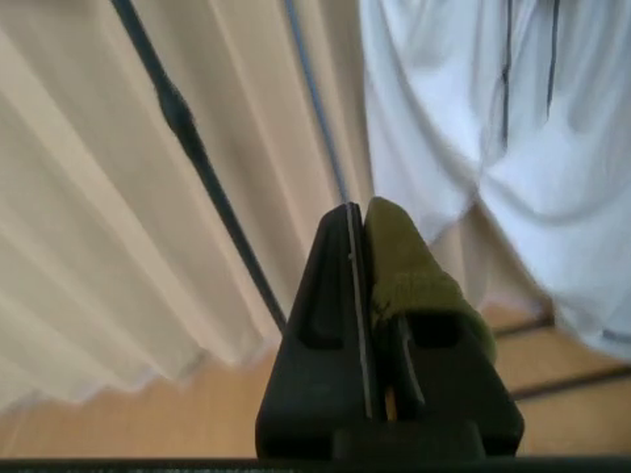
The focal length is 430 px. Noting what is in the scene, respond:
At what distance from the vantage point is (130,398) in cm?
126.6

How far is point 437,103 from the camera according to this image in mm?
617

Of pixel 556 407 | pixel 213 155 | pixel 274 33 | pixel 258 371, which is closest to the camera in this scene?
pixel 274 33

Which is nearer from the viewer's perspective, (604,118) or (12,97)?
(604,118)

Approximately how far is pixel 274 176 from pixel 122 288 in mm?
458

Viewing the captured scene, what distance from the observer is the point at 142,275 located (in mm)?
1040

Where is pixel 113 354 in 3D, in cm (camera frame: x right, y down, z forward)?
(-53.0, 30.9, 114.6)

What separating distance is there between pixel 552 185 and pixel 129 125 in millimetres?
682

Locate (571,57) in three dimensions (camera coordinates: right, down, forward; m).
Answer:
(0.291, -0.205, 0.479)

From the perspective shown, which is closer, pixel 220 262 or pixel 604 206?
pixel 604 206

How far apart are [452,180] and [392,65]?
0.244m

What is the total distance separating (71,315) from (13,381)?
0.388 meters

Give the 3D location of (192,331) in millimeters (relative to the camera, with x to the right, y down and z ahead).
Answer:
(-333, 257, 1178)

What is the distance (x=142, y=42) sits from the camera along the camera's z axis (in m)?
0.483

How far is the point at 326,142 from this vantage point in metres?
0.749

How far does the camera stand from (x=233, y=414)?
3.780ft

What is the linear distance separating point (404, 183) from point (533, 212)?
0.240 metres

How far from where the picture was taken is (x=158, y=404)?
4.038 feet

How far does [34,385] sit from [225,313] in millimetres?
623

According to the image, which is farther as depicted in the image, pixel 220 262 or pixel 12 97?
pixel 220 262

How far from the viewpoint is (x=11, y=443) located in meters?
1.270

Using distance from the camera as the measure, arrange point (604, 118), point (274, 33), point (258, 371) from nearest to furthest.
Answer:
1. point (604, 118)
2. point (274, 33)
3. point (258, 371)

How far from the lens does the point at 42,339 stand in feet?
3.541
